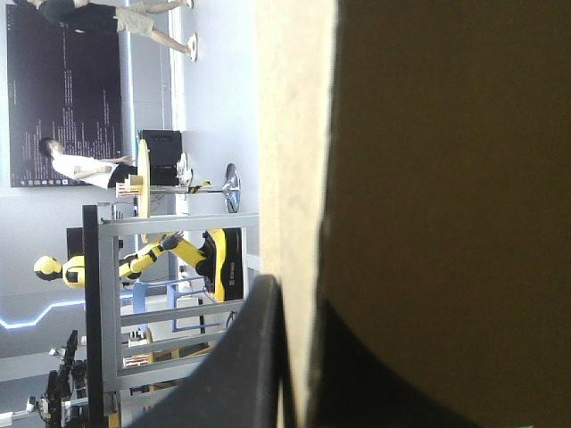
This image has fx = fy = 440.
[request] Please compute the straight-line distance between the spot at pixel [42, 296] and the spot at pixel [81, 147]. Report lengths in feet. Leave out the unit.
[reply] 4.4
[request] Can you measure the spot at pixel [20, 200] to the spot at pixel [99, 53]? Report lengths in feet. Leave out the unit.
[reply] 4.7
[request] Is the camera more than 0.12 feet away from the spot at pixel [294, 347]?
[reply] yes
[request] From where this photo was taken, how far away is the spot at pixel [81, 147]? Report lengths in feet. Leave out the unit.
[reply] 12.8
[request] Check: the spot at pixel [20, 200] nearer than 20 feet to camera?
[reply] yes
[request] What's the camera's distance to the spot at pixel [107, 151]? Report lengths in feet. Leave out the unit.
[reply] 13.0
